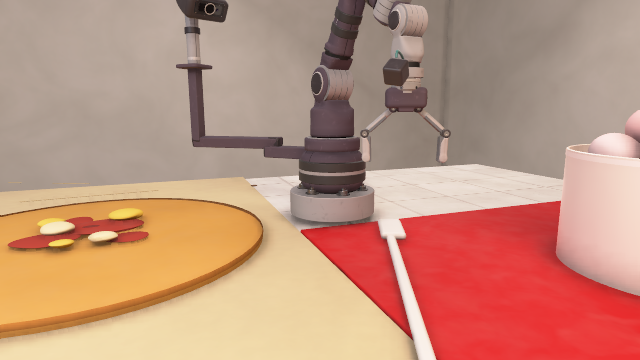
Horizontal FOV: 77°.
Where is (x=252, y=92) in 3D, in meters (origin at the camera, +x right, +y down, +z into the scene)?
(-0.461, -0.598, 2.739)

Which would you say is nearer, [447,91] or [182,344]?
[182,344]

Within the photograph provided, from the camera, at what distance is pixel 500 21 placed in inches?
105.16

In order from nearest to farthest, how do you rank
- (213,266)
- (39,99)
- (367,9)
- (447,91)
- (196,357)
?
(196,357), (213,266), (39,99), (367,9), (447,91)

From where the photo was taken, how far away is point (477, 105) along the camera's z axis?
2923mm

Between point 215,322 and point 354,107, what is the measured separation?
2.728m

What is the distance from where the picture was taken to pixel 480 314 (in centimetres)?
40.5

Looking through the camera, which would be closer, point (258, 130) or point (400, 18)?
point (400, 18)

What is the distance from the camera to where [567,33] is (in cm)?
223.0

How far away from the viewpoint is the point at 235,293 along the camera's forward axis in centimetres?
46.1

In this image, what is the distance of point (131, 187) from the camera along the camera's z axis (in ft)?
3.569

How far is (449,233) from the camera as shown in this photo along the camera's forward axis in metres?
0.666

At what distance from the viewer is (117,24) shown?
2.402m

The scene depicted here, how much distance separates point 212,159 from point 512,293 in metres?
2.474

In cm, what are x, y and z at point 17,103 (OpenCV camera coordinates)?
(-173.5, -43.9, 229.8)

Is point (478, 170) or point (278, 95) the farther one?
point (278, 95)

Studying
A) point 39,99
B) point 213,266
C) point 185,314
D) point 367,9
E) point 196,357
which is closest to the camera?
point 196,357

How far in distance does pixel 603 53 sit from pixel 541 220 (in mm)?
1826

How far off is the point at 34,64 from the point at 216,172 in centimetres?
119.7

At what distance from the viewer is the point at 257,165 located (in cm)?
283.4

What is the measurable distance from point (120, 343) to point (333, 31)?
22.75 inches

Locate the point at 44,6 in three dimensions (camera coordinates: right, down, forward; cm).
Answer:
(-155.8, -98.1, 226.7)

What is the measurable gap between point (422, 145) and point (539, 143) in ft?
3.178
